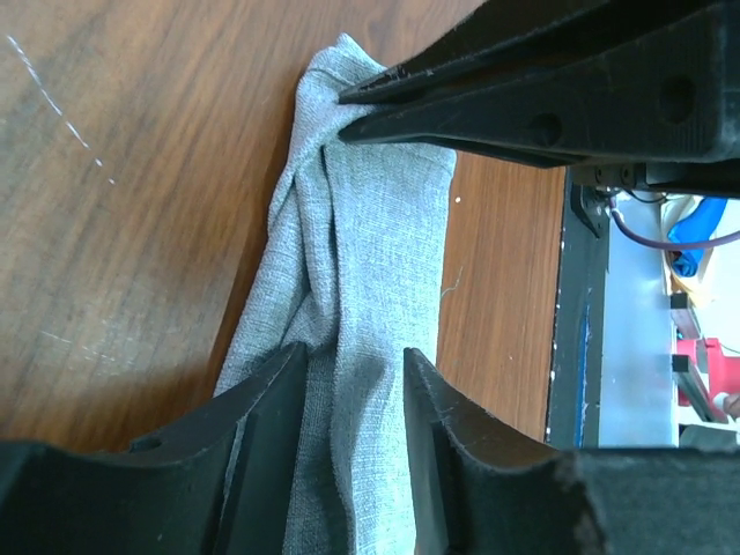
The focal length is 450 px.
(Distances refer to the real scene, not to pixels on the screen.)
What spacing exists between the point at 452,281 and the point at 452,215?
0.123ft

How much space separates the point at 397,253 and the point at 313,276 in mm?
42

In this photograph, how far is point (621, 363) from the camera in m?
0.497

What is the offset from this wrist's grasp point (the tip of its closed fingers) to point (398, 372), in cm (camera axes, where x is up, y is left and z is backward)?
(-1.0, -1.6, -1.9)

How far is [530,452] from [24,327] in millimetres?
110

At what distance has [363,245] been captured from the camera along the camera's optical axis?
6.46 inches

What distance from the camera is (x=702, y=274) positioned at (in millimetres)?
787

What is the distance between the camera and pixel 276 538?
0.104 m

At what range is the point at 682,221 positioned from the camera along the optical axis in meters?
0.714

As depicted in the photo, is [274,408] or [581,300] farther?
[581,300]

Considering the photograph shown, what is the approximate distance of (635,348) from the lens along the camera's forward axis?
0.555 metres

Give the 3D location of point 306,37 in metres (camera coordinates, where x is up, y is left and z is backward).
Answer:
(0.096, 0.028, -0.176)

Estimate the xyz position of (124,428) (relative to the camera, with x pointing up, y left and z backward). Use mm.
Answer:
(-38, 66, -116)

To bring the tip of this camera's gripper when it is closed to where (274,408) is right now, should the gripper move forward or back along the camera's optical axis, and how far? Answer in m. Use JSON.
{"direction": "back", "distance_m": 0.048}

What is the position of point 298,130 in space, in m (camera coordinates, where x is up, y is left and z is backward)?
(0.052, 0.027, -0.155)

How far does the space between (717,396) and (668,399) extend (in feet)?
1.064

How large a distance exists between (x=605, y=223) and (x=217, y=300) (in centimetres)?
45.1

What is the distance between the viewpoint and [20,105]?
104 millimetres

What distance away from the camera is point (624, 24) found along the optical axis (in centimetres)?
9.0

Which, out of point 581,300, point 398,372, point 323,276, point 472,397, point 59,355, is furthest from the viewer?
point 581,300

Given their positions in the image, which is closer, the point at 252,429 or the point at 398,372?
the point at 252,429

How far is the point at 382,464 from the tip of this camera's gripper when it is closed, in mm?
41

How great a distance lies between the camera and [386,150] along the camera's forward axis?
0.178 meters

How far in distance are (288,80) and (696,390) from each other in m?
0.946

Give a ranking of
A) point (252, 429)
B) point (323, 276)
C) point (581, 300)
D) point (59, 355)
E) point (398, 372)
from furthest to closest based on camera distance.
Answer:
point (581, 300)
point (398, 372)
point (323, 276)
point (59, 355)
point (252, 429)

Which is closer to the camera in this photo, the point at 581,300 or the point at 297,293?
the point at 297,293

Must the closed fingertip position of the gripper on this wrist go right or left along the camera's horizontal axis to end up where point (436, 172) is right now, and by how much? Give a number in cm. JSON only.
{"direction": "right", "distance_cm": 3.4}
